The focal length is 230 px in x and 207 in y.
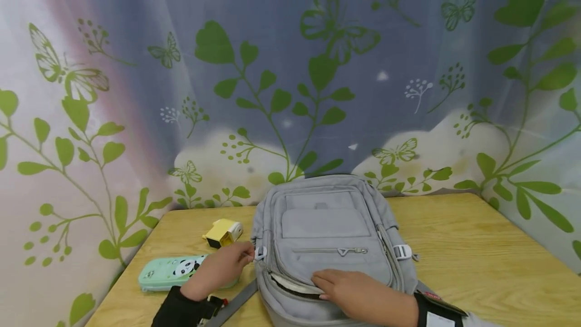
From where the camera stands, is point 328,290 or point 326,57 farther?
point 326,57

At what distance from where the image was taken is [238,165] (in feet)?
2.118

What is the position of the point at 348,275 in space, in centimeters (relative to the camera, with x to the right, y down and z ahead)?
(9.5, 20.3, 37.3)

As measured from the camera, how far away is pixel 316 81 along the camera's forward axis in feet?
1.721

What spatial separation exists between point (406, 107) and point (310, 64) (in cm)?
25.2

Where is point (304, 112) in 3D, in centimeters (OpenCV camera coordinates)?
(3.4, -13.9, 56.4)

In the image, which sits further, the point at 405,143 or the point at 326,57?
the point at 405,143

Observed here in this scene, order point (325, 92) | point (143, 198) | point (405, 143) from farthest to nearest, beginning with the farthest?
1. point (143, 198)
2. point (405, 143)
3. point (325, 92)

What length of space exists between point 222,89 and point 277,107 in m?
0.130

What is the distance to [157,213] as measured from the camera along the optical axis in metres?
0.723

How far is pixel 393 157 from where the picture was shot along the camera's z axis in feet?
2.067

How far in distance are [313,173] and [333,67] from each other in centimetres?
33.5

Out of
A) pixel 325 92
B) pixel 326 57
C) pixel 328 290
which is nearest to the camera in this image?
pixel 328 290

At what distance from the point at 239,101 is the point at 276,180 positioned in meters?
0.285

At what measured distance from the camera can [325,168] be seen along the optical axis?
0.686 metres

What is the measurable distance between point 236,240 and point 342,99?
48.8 cm

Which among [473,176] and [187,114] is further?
[473,176]

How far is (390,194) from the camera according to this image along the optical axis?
72.7 centimetres

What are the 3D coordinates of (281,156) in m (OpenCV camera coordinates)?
(-0.026, -0.022, 0.636)

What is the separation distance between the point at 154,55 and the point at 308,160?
0.464 meters

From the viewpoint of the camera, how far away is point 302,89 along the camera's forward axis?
528 mm

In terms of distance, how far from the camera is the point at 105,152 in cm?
56.9

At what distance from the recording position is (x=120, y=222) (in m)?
0.598
